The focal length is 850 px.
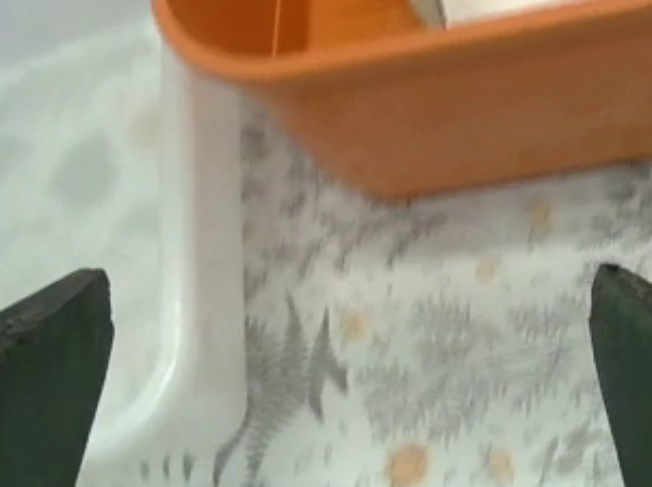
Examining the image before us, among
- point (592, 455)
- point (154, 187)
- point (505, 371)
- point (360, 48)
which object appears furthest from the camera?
point (154, 187)

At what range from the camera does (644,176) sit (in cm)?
43.5

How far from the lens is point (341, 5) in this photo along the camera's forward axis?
1.739 ft

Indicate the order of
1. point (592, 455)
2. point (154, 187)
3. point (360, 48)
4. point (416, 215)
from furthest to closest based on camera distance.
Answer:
point (154, 187), point (416, 215), point (592, 455), point (360, 48)

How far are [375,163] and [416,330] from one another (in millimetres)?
92

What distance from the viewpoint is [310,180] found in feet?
1.688

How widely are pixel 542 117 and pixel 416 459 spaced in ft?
0.577

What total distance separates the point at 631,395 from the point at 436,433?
303 mm

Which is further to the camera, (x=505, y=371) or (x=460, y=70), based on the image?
(x=505, y=371)

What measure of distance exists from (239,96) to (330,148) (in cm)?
17.2

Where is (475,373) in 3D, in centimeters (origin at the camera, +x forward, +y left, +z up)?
(42.8, -7.5, -6.4)

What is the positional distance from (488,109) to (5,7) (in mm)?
408

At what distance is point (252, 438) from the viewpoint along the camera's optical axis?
460 mm

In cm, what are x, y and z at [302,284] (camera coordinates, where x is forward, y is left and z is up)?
(48.7, 1.3, -2.3)

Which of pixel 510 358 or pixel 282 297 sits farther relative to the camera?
pixel 282 297

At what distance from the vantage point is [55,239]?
1.867 ft

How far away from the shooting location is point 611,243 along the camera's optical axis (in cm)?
42.8

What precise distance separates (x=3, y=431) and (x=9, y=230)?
514 millimetres

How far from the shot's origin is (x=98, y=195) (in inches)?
22.47

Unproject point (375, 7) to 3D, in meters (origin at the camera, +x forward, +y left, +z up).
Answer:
(0.519, -0.031, 0.147)

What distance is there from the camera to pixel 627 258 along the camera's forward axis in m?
0.420

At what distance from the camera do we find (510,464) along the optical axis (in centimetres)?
40.3

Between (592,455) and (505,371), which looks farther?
(505,371)
